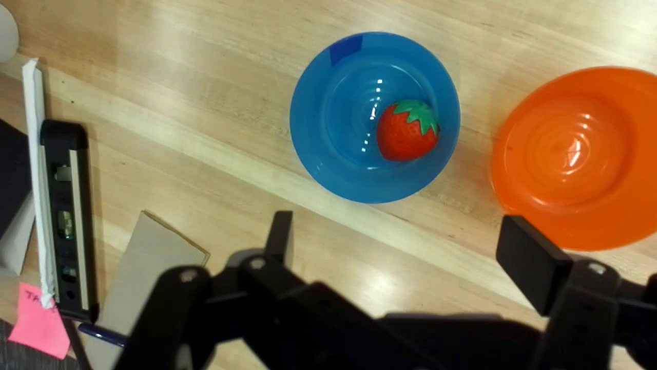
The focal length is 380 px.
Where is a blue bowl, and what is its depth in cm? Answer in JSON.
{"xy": [349, 128], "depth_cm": 31.4}
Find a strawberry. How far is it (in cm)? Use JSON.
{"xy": [402, 137], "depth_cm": 26.6}
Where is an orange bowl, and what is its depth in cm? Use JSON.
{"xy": [569, 149], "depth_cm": 28.3}
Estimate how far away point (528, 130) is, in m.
0.282
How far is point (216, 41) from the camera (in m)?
0.323
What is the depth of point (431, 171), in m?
0.287
